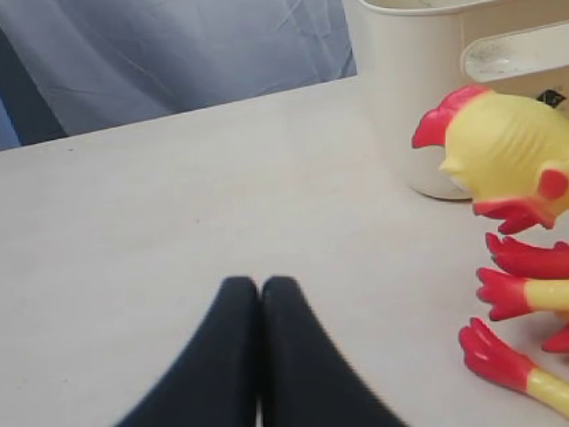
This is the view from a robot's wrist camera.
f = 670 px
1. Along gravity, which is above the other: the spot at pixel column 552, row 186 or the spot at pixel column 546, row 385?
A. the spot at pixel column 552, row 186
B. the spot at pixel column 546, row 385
A.
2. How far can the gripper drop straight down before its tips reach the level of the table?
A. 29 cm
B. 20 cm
B.
